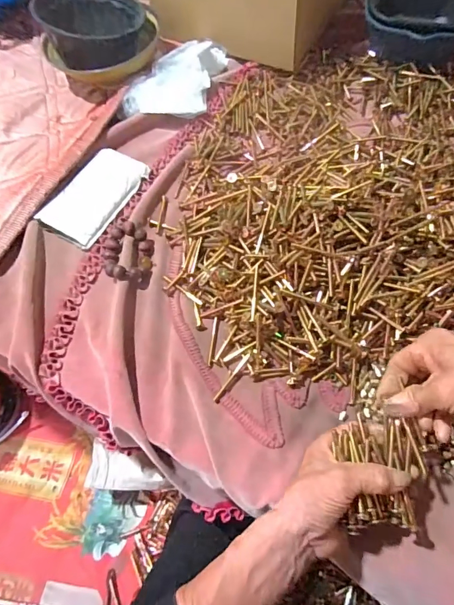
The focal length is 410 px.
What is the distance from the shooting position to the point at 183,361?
47.6 centimetres

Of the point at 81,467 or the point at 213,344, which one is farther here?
the point at 81,467

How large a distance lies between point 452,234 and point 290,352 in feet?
0.788

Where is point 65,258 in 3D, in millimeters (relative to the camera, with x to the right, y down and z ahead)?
(-217, -59, 556)

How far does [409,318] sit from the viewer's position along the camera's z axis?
45.7cm

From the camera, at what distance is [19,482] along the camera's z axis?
875 mm

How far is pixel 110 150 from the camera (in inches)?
24.73

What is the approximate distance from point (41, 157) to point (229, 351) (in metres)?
0.425

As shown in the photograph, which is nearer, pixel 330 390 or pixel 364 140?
pixel 330 390

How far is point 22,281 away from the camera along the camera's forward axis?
53.8 centimetres

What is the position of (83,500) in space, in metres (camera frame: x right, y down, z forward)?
(-0.296, 0.410, 0.855)

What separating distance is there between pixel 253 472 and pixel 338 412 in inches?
4.53

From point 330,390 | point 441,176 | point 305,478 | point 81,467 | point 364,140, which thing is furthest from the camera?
point 81,467

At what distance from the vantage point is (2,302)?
53.5 cm

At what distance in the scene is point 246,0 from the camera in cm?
64.9

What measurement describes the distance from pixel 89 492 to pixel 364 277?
731 mm

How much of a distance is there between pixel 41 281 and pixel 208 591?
1.342 ft

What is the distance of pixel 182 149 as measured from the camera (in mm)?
632

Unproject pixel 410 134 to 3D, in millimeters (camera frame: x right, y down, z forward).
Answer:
(295, -271, 637)

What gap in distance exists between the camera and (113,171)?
612mm

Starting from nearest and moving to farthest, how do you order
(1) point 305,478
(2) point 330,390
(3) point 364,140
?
(1) point 305,478, (2) point 330,390, (3) point 364,140

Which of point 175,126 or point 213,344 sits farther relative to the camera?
point 175,126

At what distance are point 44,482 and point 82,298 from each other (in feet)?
1.819
